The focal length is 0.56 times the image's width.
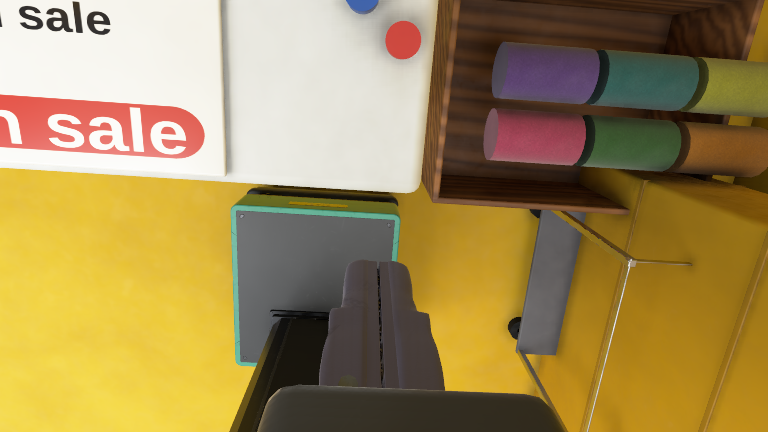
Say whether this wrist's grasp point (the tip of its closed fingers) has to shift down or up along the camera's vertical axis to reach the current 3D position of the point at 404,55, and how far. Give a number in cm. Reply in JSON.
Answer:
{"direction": "up", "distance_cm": 17.8}

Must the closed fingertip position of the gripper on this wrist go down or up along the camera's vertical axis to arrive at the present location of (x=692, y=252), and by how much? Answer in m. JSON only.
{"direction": "down", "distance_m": 0.042}

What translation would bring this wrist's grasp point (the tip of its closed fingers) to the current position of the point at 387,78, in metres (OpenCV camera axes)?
(0.006, -0.168, 0.292)

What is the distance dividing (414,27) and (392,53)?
3.1 centimetres

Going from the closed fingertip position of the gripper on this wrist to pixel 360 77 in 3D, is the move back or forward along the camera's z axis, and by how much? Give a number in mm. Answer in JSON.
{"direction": "forward", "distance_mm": 291}

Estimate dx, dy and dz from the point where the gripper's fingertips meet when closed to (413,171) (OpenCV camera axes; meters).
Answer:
(0.036, -0.074, 0.322)

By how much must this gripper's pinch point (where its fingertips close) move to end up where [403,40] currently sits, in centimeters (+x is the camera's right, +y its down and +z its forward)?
(2.1, -19.1, 24.9)

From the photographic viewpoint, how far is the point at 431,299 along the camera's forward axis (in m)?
1.361

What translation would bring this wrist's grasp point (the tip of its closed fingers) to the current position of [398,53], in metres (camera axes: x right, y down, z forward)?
(0.017, -0.180, 0.253)

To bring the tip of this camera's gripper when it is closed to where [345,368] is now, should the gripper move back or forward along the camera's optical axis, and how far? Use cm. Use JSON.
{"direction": "back", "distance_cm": 6.6}

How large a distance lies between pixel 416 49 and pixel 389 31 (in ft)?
0.099

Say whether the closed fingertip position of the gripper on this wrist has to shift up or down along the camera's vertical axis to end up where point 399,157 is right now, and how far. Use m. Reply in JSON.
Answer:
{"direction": "up", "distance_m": 0.089}

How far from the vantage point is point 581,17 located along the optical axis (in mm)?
1118

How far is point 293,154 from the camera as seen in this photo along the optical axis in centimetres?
48.0

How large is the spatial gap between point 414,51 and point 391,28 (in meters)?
0.030

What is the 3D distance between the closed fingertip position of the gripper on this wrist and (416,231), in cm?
113.2

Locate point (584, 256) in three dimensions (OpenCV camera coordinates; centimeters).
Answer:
(54.1, 10.9, 118.5)

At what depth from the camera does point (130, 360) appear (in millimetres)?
1400

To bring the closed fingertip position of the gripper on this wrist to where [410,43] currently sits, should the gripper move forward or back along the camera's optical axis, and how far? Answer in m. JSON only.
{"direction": "forward", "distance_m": 0.250}

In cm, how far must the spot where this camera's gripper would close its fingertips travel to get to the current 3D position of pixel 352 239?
87.6
